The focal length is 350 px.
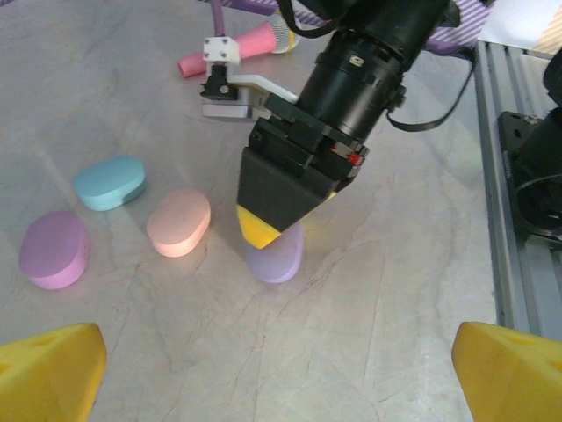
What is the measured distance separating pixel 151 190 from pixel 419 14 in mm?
252

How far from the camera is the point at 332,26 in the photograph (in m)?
0.206

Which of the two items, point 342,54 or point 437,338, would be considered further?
point 437,338

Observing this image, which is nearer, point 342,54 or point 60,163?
point 342,54

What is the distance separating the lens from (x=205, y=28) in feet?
1.725

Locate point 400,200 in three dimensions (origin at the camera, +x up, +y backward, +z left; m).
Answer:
(0.012, -0.336, -0.122)

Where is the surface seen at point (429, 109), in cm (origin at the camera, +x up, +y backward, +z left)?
(13.1, -43.6, -19.6)

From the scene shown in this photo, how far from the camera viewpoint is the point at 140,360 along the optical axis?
0.752 ft

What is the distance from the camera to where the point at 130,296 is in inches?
10.09

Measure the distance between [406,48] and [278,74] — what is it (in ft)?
0.910

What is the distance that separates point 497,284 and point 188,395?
0.843 ft

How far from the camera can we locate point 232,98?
0.243 metres

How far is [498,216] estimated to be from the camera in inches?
13.07

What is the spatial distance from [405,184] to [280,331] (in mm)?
200

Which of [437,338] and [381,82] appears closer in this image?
[381,82]

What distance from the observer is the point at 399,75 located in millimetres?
217

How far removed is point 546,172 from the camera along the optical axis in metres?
0.337
